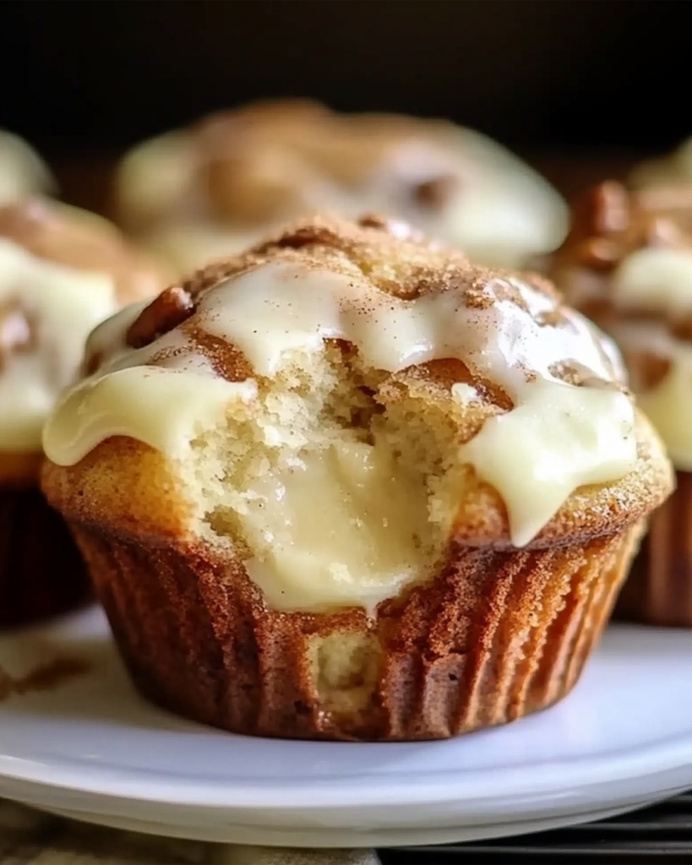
<question>the camera and the pecan piece at <160, 317> less than 520mm apart?</question>
<answer>yes</answer>
<question>What is the distance between the camera and the cinnamon muffin at <355, 490>? Tell me briefly.</question>
<answer>Its depth is about 240mm.</answer>
<question>distance from camera to the point at <479, 369>? Tell me briefly.</question>
<answer>It's about 240mm away.</answer>
<question>Need to know the nearer one: the point at <1, 422> or the point at <142, 532>. Tell me briefly.</question>
<answer>Pretty sure it's the point at <142, 532>.</answer>
<question>How far does the camera sit from the point at <33, 552>? Tell me briefly.</question>
<answer>Around 291mm.</answer>
<question>how far between the pecan piece at <160, 317> and the cinnamon muffin at <355, 490>
Tell me briefly.</question>
<answer>36mm</answer>
